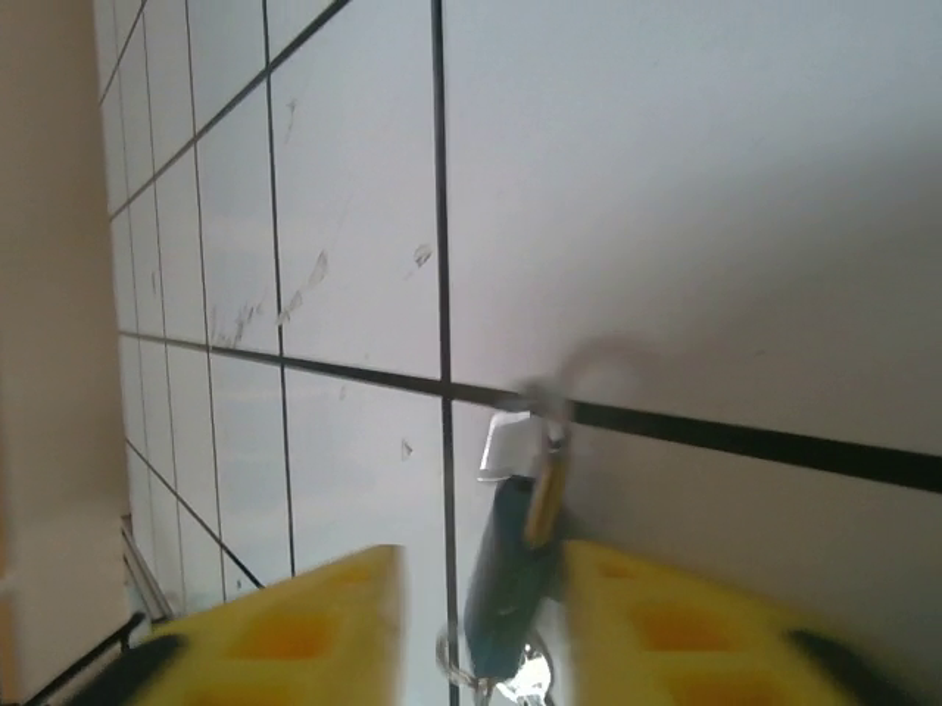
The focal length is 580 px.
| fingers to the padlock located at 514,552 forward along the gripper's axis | 0.8 cm |
